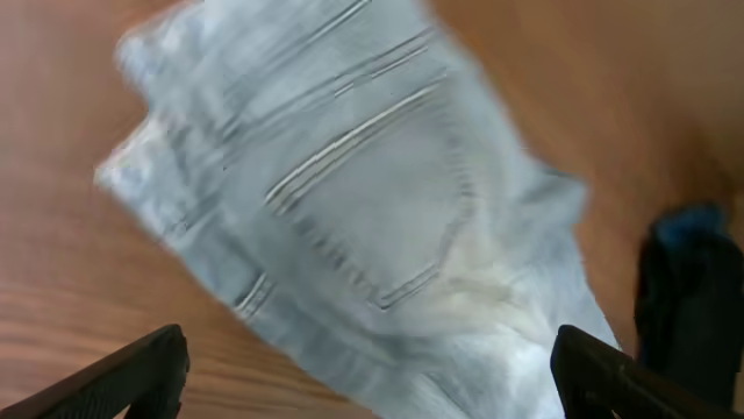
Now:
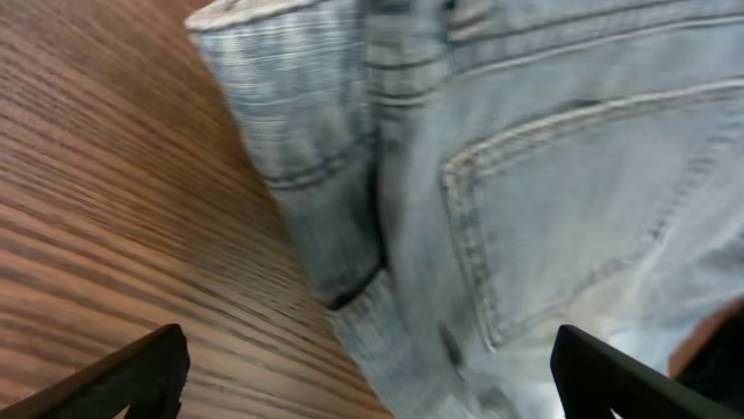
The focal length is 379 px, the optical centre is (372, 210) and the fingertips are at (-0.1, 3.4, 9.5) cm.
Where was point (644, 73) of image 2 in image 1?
[368, 102]
